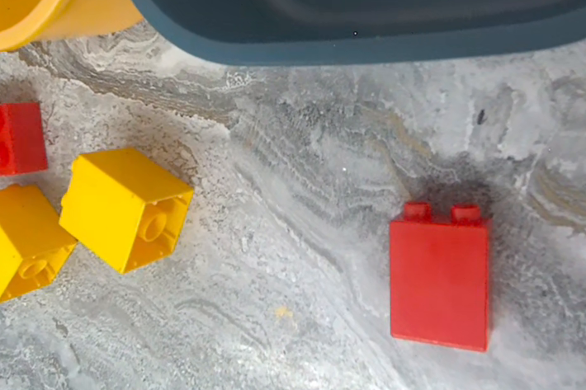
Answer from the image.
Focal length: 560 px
Is the yellow brick located at (14,244)'s pixel column index in the image lower than the yellow lego located at (124,206)'s?

Yes

If a text caption were centered exactly between the yellow lego located at (124,206) and the red plastic brick located at (437,251), on which side of the caption would the yellow lego located at (124,206) be: left or right?

Left

Which direction, left or right, must x grow across the image so that the yellow brick located at (14,244) gets a smaller x than the red plastic brick located at (437,251)?

Right

